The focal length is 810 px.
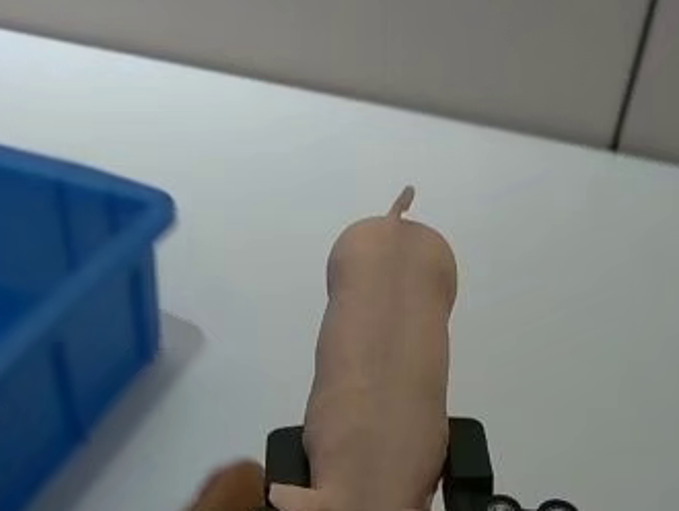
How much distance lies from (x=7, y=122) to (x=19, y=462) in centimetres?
29.5

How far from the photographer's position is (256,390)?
331mm

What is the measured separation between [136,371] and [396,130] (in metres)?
0.25

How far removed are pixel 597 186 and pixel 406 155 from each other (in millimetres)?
113

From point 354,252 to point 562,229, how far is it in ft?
0.92

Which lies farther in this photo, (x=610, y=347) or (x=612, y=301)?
(x=612, y=301)

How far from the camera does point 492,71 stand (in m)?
0.51

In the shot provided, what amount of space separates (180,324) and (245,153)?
0.499 ft

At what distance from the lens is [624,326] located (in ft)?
1.22

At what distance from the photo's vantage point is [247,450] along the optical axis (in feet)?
1.00

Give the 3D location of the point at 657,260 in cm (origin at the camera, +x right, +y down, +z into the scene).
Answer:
(16.3, 0.3, 41.2)

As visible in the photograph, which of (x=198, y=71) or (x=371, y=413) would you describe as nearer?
(x=371, y=413)

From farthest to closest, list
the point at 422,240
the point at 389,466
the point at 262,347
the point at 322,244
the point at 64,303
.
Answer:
the point at 322,244 → the point at 262,347 → the point at 64,303 → the point at 422,240 → the point at 389,466

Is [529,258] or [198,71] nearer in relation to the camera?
[529,258]

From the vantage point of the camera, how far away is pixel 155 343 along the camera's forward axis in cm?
33.8

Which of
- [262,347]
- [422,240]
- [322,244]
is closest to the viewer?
[422,240]

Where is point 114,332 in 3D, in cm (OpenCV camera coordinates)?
(-8.4, 2.9, 30.5)

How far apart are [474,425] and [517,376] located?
18.2 centimetres

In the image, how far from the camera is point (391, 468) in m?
0.16

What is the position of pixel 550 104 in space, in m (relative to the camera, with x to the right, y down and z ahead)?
(0.133, -0.095, 0.506)

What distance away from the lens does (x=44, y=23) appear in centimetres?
60.5

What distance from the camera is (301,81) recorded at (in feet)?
1.84

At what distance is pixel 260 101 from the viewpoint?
0.53 m
